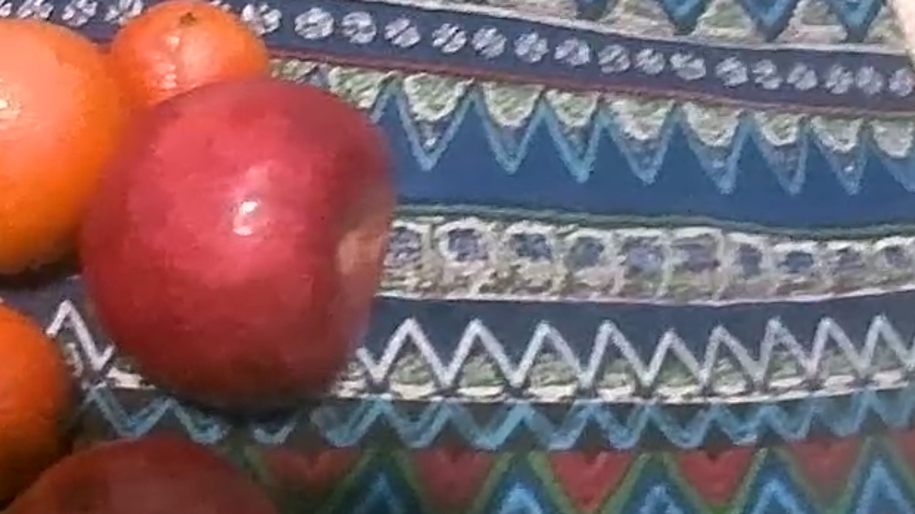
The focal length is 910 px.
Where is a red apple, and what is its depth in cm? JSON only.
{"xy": [240, 215], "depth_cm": 16.8}
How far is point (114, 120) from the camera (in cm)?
19.3
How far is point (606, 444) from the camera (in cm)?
22.7
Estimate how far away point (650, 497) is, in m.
0.22
